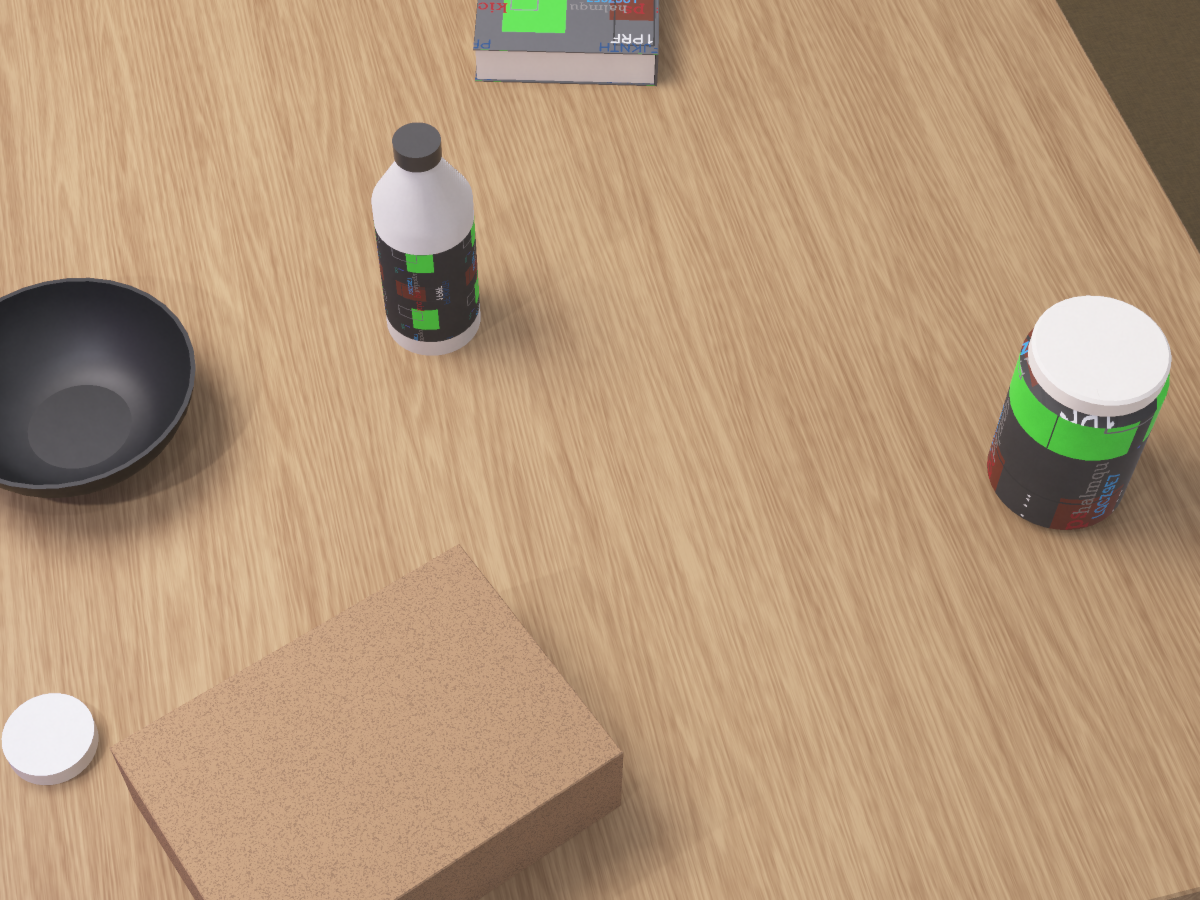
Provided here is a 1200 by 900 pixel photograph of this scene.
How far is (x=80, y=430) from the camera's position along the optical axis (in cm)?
125.8

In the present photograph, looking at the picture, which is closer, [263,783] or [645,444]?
[263,783]

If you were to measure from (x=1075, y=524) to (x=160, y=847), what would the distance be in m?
0.594

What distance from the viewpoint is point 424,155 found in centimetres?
116.9

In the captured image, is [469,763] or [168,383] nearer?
[469,763]

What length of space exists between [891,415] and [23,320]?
579mm

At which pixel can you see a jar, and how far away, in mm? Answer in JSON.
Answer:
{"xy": [1079, 412], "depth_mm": 1129}

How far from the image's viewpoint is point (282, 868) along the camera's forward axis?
1017 millimetres

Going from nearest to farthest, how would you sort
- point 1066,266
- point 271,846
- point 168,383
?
point 271,846, point 168,383, point 1066,266

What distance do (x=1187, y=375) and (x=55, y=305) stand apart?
2.498 feet

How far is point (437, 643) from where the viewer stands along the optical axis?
1095 millimetres

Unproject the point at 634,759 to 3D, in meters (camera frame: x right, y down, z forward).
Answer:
(0.020, 0.183, 1.133)

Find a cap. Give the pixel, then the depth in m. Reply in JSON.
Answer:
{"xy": [50, 739], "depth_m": 1.122}

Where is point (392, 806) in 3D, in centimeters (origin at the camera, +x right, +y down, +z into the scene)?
(-11.2, 19.3, 103.7)

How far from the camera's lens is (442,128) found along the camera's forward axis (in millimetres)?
1422

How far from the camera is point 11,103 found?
143.2 centimetres

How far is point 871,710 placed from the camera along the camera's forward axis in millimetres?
1153

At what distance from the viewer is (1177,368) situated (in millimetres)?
1303

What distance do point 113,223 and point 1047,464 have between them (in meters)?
0.672
